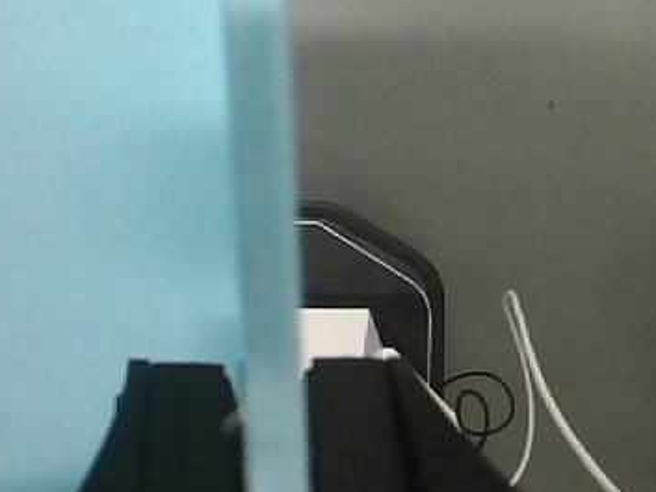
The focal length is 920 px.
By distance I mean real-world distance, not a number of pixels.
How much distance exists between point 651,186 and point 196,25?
2.885 ft

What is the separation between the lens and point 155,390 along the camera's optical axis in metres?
0.109

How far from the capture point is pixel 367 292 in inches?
51.38

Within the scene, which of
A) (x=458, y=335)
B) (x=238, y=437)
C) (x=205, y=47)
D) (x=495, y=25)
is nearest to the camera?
(x=238, y=437)

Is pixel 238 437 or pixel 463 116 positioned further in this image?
pixel 463 116

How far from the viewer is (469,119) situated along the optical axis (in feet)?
3.251

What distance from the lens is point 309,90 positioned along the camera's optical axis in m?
1.530

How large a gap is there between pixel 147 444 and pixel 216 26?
0.109m

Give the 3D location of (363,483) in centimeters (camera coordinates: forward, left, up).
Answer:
(9.9, -0.4, -2.5)

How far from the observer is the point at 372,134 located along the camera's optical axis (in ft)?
3.487

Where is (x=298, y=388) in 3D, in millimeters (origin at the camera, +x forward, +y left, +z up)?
(104, 3, -16)

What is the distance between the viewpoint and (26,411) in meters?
0.200

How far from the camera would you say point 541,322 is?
1080 mm

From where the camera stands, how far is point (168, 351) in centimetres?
19.8

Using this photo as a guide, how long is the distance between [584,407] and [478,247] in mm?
652

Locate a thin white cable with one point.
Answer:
[558,414]

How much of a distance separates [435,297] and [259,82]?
45.53 inches

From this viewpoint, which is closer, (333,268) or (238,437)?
(238,437)
